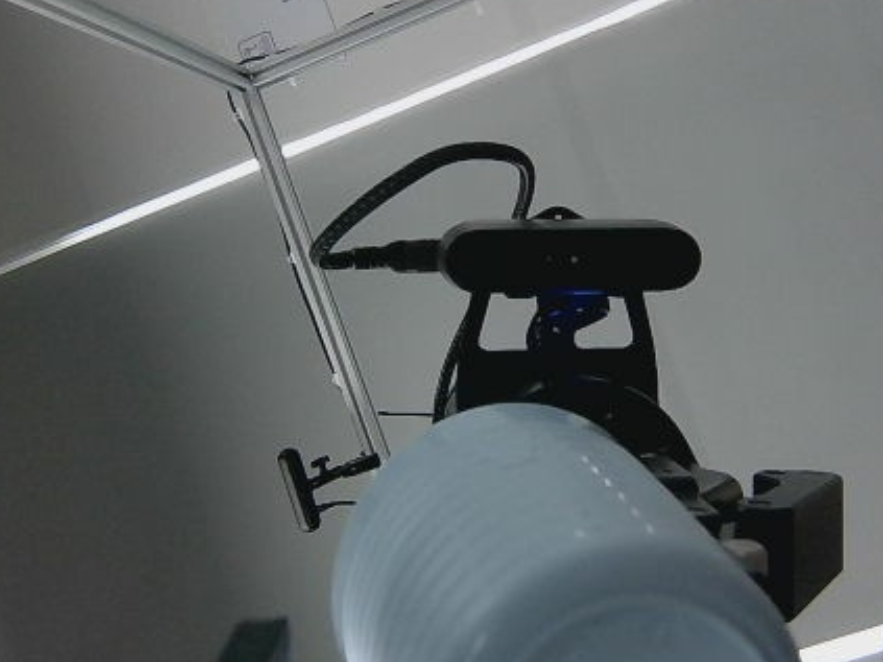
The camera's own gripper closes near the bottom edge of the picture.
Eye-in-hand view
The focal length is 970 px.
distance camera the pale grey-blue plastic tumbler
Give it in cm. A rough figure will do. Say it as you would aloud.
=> Fifteen centimetres
